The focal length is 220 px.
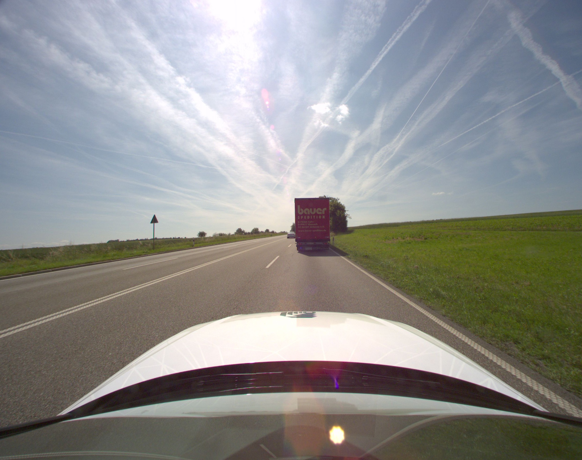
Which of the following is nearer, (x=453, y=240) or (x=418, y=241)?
(x=453, y=240)

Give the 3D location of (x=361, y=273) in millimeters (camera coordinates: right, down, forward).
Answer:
(2345, 1551, 7710)

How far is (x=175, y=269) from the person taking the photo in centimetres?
933

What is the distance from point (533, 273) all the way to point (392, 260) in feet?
14.7

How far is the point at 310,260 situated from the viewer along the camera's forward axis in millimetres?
11302

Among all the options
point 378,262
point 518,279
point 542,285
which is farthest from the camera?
point 378,262

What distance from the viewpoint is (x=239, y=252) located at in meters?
16.1

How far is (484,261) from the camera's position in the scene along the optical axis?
9495 mm

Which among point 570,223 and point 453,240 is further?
point 570,223

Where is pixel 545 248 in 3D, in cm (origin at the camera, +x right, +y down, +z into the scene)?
(1453, 114, 1263)

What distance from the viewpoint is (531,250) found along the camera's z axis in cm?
1238

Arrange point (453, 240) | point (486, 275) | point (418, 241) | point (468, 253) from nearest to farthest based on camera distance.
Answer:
point (486, 275), point (468, 253), point (453, 240), point (418, 241)

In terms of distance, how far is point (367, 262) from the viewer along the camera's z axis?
10248 millimetres

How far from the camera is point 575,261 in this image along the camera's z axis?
8637 mm

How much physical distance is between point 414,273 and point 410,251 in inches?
319

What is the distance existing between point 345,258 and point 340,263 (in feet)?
6.39

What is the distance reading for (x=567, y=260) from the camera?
29.0 feet

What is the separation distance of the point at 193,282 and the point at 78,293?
2715 millimetres

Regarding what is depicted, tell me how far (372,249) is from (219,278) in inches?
527

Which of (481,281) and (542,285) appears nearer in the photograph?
(542,285)

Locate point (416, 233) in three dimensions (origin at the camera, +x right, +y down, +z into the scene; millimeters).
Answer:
(15463, 534, 27726)

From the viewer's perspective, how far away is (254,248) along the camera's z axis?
66.1ft

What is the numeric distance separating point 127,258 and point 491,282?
1830 cm
